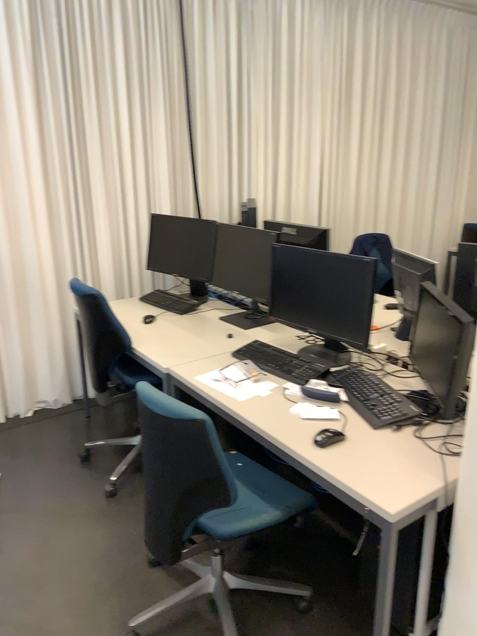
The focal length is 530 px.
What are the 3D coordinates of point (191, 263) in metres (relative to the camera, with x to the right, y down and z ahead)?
(-0.27, -0.28, 3.13)

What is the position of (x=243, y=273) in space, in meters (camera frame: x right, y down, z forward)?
(0.03, -0.20, 2.78)

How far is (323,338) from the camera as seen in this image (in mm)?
2438

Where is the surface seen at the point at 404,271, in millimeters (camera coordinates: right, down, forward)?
(795, -191, 2508)

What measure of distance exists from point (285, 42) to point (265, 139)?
706 mm

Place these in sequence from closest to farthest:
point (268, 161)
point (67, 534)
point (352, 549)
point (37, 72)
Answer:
point (352, 549)
point (67, 534)
point (37, 72)
point (268, 161)

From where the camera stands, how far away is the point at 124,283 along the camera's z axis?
3627 millimetres

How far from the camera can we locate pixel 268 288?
2.50 meters

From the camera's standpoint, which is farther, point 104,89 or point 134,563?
point 104,89

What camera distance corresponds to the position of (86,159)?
129 inches

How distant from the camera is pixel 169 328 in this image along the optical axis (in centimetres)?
277

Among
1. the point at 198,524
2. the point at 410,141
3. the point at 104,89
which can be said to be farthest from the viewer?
the point at 410,141

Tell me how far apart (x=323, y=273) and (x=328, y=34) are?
2758 millimetres

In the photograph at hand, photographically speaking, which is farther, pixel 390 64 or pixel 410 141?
pixel 410 141

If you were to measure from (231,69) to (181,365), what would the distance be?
238 centimetres

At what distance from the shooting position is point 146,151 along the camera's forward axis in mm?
3484

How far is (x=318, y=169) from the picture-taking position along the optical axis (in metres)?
4.32

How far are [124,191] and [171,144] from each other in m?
0.46

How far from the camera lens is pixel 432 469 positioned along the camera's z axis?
1508 millimetres

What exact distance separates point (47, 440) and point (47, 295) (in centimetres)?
88

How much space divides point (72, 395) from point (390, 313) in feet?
7.01

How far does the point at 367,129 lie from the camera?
4.55 m

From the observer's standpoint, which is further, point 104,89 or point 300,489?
point 104,89
